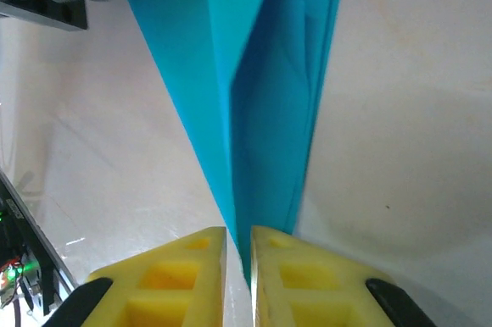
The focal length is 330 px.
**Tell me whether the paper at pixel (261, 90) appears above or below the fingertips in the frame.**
above

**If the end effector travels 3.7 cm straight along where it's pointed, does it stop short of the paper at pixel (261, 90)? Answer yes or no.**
no

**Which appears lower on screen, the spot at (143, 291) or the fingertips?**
the spot at (143, 291)

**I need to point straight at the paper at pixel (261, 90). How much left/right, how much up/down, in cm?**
0.7 cm to the right; 3.7 cm up

